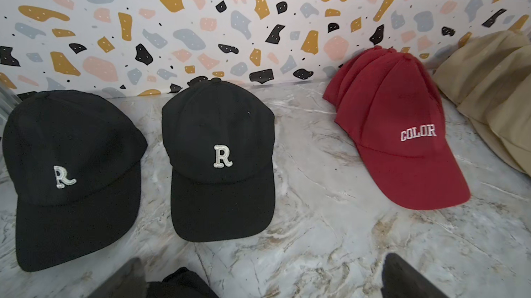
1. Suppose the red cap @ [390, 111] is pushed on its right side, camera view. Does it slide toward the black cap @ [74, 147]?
yes
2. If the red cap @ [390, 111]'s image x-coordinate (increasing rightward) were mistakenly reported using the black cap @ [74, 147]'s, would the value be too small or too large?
too small
